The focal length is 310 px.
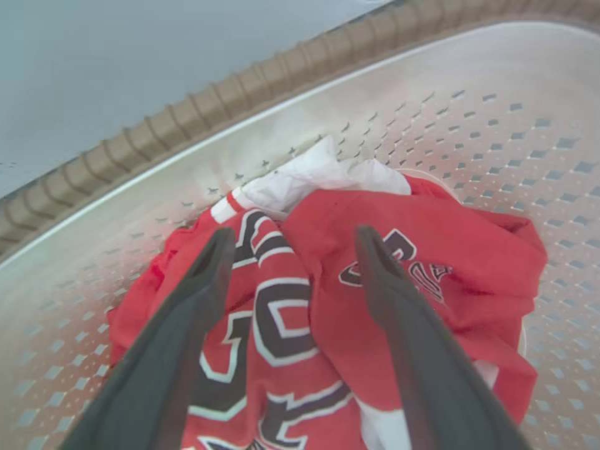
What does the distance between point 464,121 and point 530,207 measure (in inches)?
3.03

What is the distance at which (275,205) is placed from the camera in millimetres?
160

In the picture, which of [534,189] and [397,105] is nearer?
[397,105]

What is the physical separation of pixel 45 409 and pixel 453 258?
21.3 cm

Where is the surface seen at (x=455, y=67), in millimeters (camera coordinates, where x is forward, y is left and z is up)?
(115, -59, 61)

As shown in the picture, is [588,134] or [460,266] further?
[460,266]

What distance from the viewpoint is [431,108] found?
0.14 m

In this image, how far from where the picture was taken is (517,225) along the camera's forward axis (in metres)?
0.19

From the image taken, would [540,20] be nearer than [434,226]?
Yes

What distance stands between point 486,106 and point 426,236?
68 mm

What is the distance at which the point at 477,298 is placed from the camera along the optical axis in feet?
0.56

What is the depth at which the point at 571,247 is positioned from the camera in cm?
17.1

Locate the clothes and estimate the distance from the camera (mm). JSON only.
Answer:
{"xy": [466, 255], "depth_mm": 164}

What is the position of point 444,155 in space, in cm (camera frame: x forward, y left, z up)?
(18.0, -8.5, 4.1)

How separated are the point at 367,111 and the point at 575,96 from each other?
0.274ft

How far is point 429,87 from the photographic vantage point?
12.4 cm

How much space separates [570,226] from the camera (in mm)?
165

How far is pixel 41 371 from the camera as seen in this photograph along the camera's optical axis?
0.14 metres
